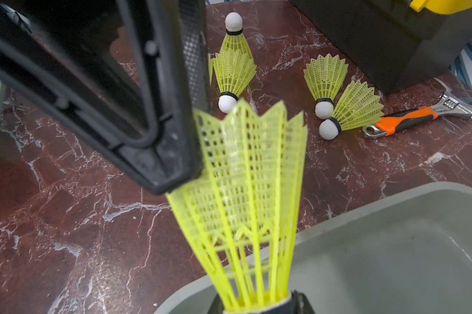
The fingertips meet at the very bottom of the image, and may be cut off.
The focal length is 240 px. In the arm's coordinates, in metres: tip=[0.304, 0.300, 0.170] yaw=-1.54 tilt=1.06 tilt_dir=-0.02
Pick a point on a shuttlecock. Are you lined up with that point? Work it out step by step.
Shuttlecock: at (247, 194)
Going straight down, the gripper lands at: (260, 305)
Gap right in the image ≈ -0.007 m
Gap up in the image ≈ 0.024 m
Image right, in the arm's axes = (cos(yaw), sin(yaw)) = (cos(-1.54), sin(-1.54)) = (0.031, -1.000)
Image up, in the arm's axes = (-sin(yaw), cos(yaw)) = (1.000, 0.031)
Move = gap right × image right + gap up × image up = -0.007 × (0.031, -1.000) + 0.024 × (1.000, 0.031) = (0.024, 0.008) m
Target = tip + move = (0.304, 0.300) + (0.024, 0.008) = (0.328, 0.308) m
Length of the move = √(0.024² + 0.008²) = 0.025 m
Lined up (within 0.02 m)? 0.025 ≥ 0.02, so no
